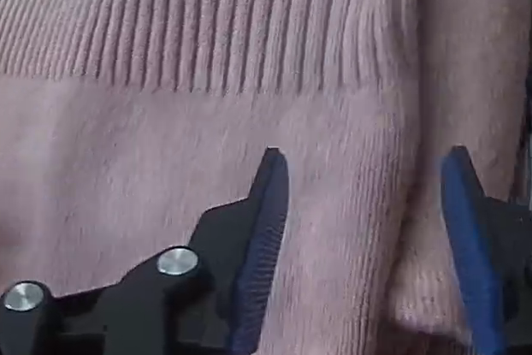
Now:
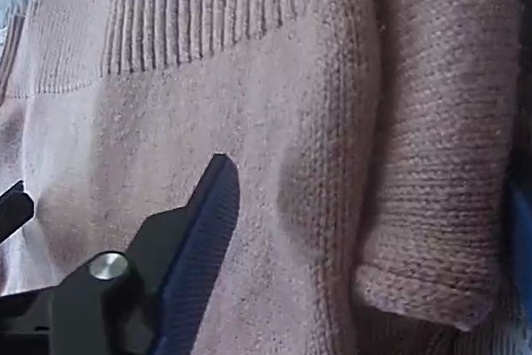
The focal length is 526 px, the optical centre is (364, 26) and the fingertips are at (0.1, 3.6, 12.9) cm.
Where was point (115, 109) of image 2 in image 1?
[88, 115]
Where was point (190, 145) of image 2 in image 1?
[193, 173]
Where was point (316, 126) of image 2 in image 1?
[367, 185]
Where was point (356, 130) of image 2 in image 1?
[399, 193]
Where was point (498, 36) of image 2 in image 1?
[508, 138]
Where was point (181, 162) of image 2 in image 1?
[180, 186]
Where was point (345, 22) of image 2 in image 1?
[403, 111]
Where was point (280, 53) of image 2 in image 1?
[322, 116]
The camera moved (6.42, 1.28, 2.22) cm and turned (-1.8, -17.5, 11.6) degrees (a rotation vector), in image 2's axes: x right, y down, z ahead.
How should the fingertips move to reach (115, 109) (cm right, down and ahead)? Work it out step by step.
In image 1: (88, 115)
Lens distortion: large, but it has little effect on this depth
Without the rotation = (88, 115) rotated by (1.8, 17.5, -11.6) degrees = (288, 123)
Shift in x = 288 - 115 = 173 px
Pixels from centre = 288 - 364 = -76 px
Depth = (focal length * move right - pixels from centre * move ahead) / shift = (526 * 6.42 - (-76) * 2.22) / 173 = (3376.92 - (-168.72)) / 173 = 3545.64 / 173 = 20.5 cm
Right of the camera: about -10.7 cm
Down from the camera: about 3.6 cm
Offset = (right, down, depth) - fingertips = (-10.7, 3.6, 20.5) - (0.1, 3.6, 12.9) = (-10.8, 0.0, 7.6) cm
Between the fingers? no
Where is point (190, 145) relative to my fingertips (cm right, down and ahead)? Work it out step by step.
In image 1: (193, 173)
Lens distortion: large, but it has little effect on this depth
Without the rotation = (193, 173) rotated by (1.8, 17.5, -11.6) degrees = (388, 164)
Shift in x = 388 - 190 = 198 px
Pixels from centre = 388 - 364 = 24 px
Depth = (focal length * move right - pixels from centre * move ahead) / shift = (526 * 6.42 - 24 * 2.22) / 198 = (3376.92 - 53.28) / 198 = 3323.64 / 198 = 16.8 cm
Right of the camera: about -5.9 cm
Down from the camera: about 4.0 cm
Offset = (right, down, depth) - fingertips = (-5.9, 4.0, 16.8) - (0.1, 3.6, 12.9) = (-6.0, 0.4, 3.9) cm
Between the fingers? no
